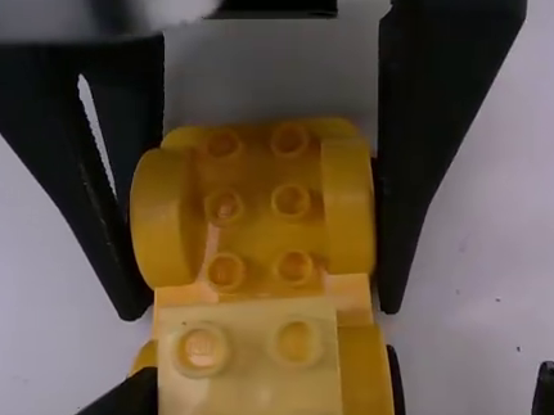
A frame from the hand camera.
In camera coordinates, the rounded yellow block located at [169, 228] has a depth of 10.4 centimetres.
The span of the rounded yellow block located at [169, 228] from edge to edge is 1.5 centimetres.
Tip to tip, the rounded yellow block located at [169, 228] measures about 3.0 centimetres.
